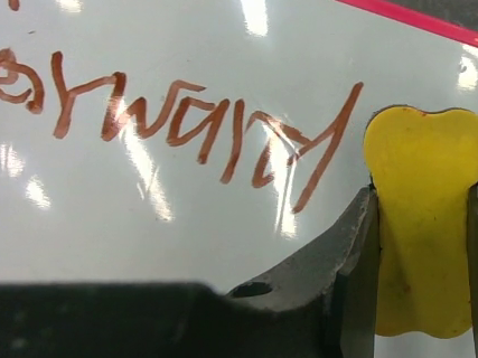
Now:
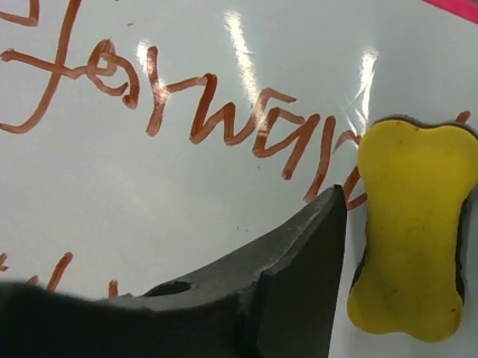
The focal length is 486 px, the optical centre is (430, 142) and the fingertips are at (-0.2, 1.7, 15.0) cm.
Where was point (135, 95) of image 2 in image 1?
[40, 100]
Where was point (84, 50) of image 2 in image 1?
out of view
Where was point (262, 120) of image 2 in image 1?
[174, 110]
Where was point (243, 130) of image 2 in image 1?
[156, 122]
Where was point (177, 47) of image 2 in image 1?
[82, 50]
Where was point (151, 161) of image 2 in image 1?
[61, 163]
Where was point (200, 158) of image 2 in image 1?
[113, 154]
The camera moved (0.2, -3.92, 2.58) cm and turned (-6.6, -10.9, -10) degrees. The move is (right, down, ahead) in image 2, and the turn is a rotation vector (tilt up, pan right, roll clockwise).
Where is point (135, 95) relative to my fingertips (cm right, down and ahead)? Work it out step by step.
In image 1: (40, 100)
Lens distortion: small
Corrected for the turn = (40, 100) rotated by (6.6, 10.9, 10) degrees = (182, -2)
Disparity in y = -2 − 95 = -97 px
Pixels from centre = -2 − 142 = -144 px
Depth = (focal length × move down − pixels from centre × move ahead) ÷ disparity = (486 × (-3.92) − (-144) × 2.58) ÷ (-97) = (-1905.12 − (-371.52)) ÷ (-97) = -1533.6 ÷ (-97) = 15.8 cm
Right of the camera ≈ -9.7 cm
Down from the camera ≈ -1.6 cm
From the fingertips = (right, down, depth) − fingertips = (-9.7, -1.6, 15.8) − (-0.2, 1.7, 15.0) = (-9.5, -3.3, 0.8) cm
Would the fingertips close on that exact spot? no
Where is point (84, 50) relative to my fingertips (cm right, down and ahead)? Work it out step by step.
In image 1: out of view, so can't triangulate
Depth ≈ 15.8 cm
Right of the camera ≈ -11.4 cm
Down from the camera ≈ -3.0 cm
From the fingertips = (right, down, depth) − fingertips = (-11.4, -3.0, 15.8) − (-0.2, 1.7, 15.0) = (-11.2, -4.7, 0.8) cm
Would the fingertips close on that exact spot? no
